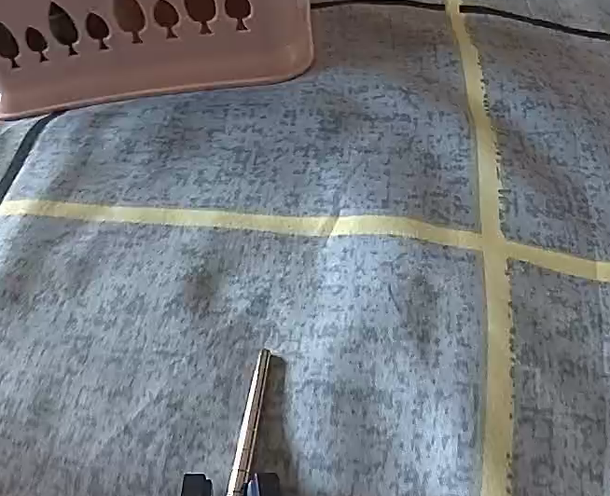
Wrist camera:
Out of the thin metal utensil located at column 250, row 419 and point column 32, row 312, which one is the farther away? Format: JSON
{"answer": "point column 32, row 312"}
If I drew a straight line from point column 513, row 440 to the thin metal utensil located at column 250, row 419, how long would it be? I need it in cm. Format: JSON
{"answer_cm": 6.3}
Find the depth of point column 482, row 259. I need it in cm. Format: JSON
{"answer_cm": 15.6}
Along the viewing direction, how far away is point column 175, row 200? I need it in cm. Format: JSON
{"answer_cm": 18.1}
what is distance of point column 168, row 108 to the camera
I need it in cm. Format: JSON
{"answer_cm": 21.2}
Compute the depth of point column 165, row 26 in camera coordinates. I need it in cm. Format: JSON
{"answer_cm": 21.0}
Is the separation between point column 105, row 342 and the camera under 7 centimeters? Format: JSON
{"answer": false}
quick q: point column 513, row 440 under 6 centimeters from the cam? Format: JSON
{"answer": false}
